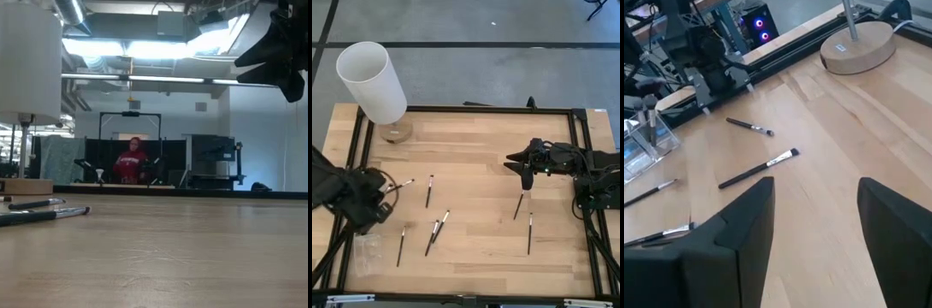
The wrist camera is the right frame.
Straight-line range from the fingertips to the loose brushes @ (759, 168): 33.9 centimeters.
